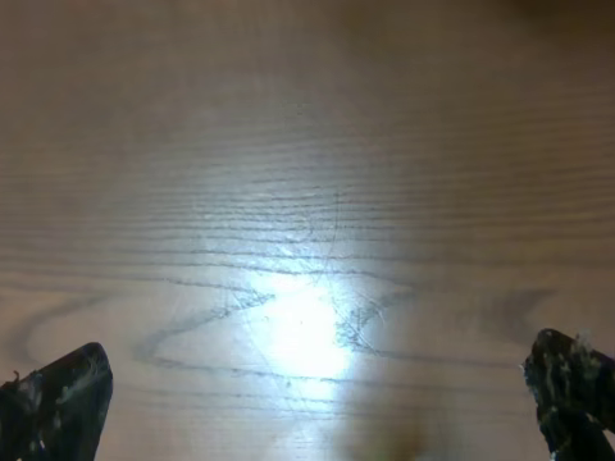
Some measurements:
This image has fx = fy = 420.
In terms of distance to the camera, which is greater: the point at (350, 234) or the point at (128, 401)? Tell me briefly.

Farther: the point at (128, 401)

In terms of distance to the camera, which is greater: the point at (422, 246) or the point at (153, 329)? Tell me briefly.

Farther: the point at (153, 329)

What's the 3D distance the point at (128, 401) to the point at (422, 246) (inches)? Tell me briefly.

I get 9.3 inches.

Taking depth into account, what's the distance between the point at (350, 234) and the point at (381, 354) (inches)? Tell me briefly.

About 3.3 inches apart.

Report the depth value at the point at (381, 354). (in inches) Tell me briefly.

The camera is 10.4 inches from the point at (381, 354).

Taking depth into account, what's the distance between the point at (313, 233) and the point at (162, 237) (inches)? Tell me briefly.

About 3.6 inches, straight-line.

From this vantage point, how far off is the point at (313, 233) (inches)? Tell me briefly.

Close to 9.5 inches.

Please tell me the depth of the point at (162, 237) as seen from the camera. (in inches) Tell me briefly.

Roughly 10.0 inches.

